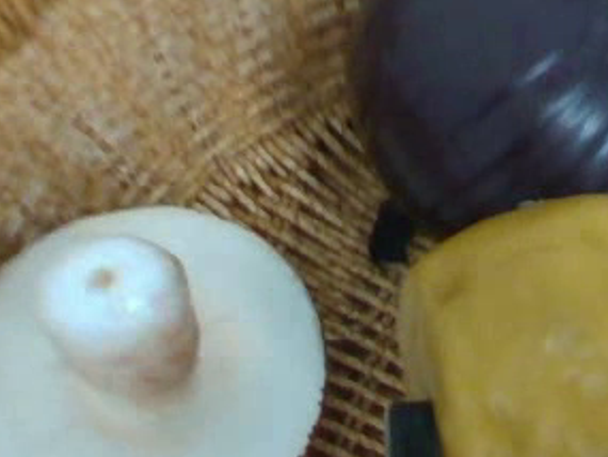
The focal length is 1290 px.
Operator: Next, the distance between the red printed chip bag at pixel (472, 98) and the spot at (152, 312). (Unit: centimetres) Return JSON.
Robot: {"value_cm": null}
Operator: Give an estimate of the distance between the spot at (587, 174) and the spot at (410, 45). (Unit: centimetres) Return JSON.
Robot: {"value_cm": 4.2}
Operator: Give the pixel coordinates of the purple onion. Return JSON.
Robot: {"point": [536, 54]}
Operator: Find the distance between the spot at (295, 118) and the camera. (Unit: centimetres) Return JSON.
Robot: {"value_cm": 32.3}
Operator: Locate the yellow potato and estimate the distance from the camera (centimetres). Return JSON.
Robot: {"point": [589, 430], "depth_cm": 17.6}
